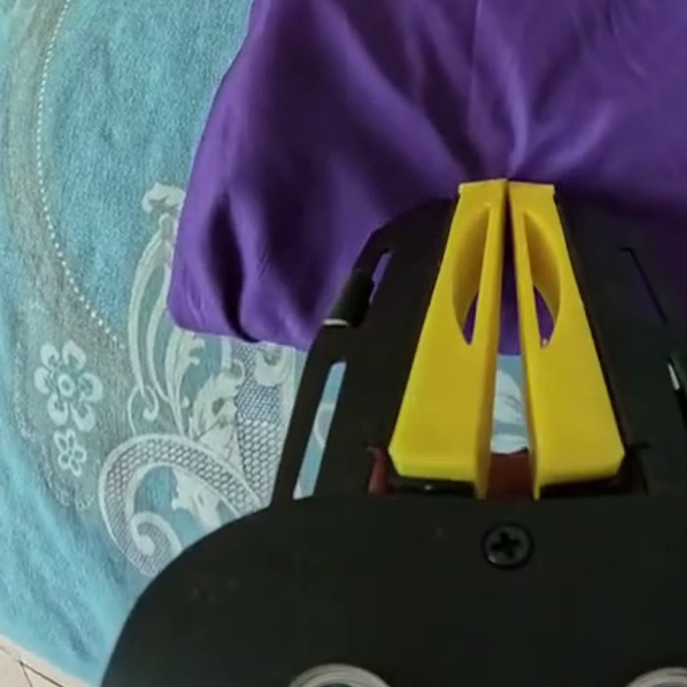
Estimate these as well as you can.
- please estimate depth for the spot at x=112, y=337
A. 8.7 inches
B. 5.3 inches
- A.
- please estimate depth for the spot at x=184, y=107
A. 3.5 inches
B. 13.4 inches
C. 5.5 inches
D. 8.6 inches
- D.
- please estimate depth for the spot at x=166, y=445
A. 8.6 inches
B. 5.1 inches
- A.
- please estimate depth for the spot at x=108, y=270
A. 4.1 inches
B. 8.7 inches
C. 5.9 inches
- B.
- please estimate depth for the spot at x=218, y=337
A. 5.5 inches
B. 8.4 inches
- B.
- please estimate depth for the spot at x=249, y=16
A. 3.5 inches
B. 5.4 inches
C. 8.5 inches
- C.
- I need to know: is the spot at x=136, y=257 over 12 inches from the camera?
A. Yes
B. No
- B.
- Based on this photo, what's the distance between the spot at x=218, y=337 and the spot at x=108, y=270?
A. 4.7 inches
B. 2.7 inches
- B.
